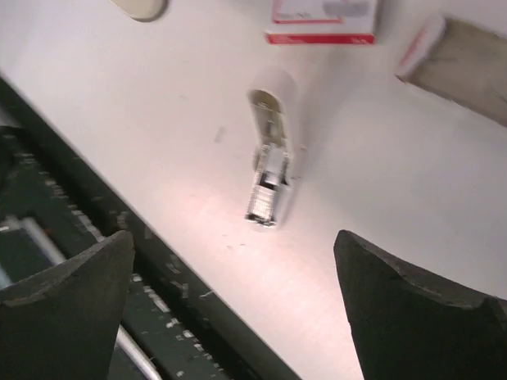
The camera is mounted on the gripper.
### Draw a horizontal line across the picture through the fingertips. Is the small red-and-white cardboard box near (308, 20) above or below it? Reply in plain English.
The small red-and-white cardboard box near (308, 20) appears above the fingertips in the picture.

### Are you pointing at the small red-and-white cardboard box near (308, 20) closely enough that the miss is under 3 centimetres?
no

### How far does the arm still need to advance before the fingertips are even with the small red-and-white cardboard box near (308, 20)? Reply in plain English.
Roughly 13.6 centimetres ahead of the tips.

